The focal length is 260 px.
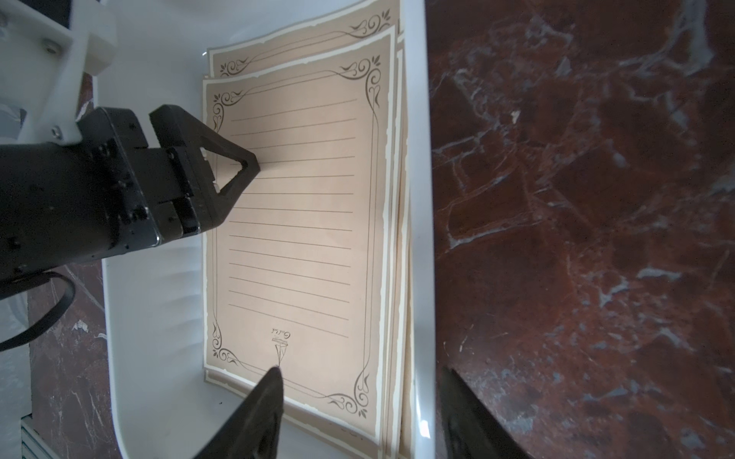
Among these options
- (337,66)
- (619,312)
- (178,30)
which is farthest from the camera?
(178,30)

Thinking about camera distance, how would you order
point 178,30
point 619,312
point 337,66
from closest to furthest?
point 619,312 < point 337,66 < point 178,30

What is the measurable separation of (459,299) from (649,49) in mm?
147

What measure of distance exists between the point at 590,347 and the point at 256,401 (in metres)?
0.164

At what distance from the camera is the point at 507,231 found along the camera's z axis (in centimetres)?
14.9

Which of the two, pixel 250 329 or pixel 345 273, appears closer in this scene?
pixel 345 273

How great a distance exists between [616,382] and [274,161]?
0.818ft

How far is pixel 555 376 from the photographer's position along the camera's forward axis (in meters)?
0.143

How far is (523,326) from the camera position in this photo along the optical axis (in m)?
0.148

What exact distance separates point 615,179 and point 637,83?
0.043m

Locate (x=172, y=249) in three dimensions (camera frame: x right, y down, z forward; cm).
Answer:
(-16.8, 1.5, 23.3)

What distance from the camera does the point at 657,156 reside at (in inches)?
4.81

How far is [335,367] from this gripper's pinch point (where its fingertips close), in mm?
109

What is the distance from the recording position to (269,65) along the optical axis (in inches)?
8.23

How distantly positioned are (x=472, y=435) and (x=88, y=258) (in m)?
0.194

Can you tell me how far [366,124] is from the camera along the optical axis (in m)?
0.175

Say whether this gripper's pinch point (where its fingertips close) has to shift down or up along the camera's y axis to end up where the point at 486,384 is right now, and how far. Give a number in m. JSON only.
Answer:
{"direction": "down", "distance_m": 0.036}

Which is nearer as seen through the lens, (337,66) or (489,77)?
(489,77)

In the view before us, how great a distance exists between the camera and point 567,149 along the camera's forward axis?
0.446 ft

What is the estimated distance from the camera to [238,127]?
22.6cm

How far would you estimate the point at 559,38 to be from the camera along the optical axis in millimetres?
136

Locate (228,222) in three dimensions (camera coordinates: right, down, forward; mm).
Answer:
(-120, -8, 236)

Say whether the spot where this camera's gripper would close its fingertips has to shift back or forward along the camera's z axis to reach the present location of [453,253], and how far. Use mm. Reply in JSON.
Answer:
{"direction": "forward", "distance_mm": 66}

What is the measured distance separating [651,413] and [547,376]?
0.043 meters

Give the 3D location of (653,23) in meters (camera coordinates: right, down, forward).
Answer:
(0.138, -0.091, 0.121)

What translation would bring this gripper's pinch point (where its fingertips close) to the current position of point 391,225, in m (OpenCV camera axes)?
(0.020, -0.054, 0.074)

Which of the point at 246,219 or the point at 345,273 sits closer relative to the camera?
the point at 345,273
